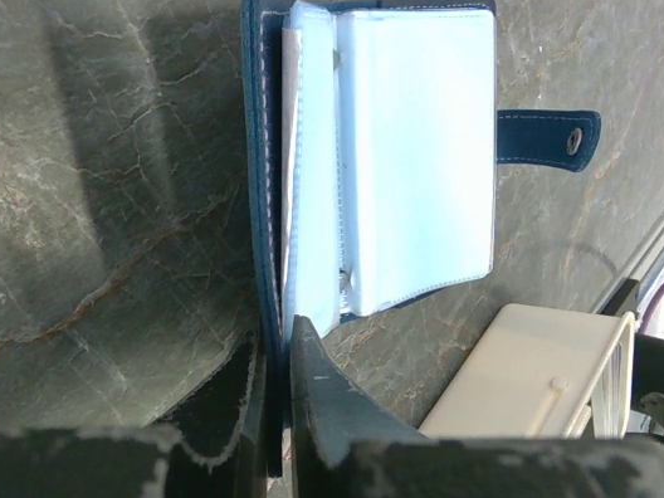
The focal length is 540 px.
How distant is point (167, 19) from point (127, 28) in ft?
0.035

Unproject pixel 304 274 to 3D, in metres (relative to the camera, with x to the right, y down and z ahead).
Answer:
(-0.007, 0.007, 0.142)

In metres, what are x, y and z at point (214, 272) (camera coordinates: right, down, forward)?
(-0.033, 0.006, 0.148)

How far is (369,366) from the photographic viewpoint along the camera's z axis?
0.710 ft

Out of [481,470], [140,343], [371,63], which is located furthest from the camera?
[371,63]

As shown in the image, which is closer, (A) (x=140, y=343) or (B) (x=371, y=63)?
(A) (x=140, y=343)

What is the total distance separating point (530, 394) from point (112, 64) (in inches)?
8.67

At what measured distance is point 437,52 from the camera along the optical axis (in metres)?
0.170

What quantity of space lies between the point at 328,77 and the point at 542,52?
18.9cm

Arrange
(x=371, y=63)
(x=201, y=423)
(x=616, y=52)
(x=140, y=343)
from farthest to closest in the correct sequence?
(x=616, y=52)
(x=371, y=63)
(x=140, y=343)
(x=201, y=423)

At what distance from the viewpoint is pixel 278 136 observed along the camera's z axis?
12.3 cm

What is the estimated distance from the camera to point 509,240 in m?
0.299

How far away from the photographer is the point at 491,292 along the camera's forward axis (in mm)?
295

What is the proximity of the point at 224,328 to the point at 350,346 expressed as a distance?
2.50 inches

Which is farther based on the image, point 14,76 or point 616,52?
point 616,52

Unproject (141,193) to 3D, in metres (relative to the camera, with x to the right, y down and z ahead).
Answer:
(-0.045, -0.013, 0.126)

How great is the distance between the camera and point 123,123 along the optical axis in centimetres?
12.0

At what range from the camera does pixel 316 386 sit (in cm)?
9.3

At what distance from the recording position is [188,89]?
131mm

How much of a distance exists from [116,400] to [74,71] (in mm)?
78

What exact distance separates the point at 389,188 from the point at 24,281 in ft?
0.336

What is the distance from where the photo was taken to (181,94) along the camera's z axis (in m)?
0.130

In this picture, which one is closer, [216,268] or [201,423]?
[201,423]
